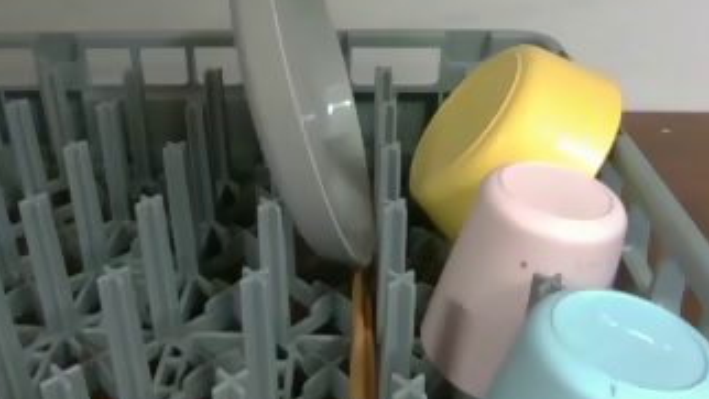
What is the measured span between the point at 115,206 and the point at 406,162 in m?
0.20

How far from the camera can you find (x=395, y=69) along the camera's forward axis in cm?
52.2

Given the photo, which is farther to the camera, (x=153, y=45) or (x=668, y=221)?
(x=153, y=45)

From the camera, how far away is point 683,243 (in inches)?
10.76

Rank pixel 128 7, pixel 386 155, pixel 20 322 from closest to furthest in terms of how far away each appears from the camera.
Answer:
1. pixel 20 322
2. pixel 386 155
3. pixel 128 7

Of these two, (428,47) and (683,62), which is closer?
(428,47)

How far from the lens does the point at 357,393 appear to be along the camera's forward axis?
0.958 feet

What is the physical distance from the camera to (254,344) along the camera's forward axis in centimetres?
27.1

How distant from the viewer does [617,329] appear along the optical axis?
20.8 cm

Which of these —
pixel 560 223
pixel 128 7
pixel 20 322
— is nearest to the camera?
pixel 560 223

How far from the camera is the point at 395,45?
1.595 ft

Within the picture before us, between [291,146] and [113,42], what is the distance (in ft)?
0.88

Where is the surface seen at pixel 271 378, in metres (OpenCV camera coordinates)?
(-0.033, 0.071, 0.284)

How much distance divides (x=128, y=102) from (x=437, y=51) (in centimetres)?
22.6

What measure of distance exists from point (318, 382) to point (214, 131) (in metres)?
0.23

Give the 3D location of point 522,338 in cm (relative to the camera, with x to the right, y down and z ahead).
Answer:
(4.8, 4.0, 21.0)

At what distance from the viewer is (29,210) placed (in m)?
0.31

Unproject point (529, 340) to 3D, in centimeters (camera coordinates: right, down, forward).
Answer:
(4.9, 4.0, 20.7)

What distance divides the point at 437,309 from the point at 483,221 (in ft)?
0.17

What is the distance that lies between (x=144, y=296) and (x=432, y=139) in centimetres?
17.6

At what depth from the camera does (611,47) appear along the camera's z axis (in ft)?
1.96

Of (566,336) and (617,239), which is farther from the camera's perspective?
(617,239)

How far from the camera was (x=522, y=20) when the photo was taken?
23.17 inches
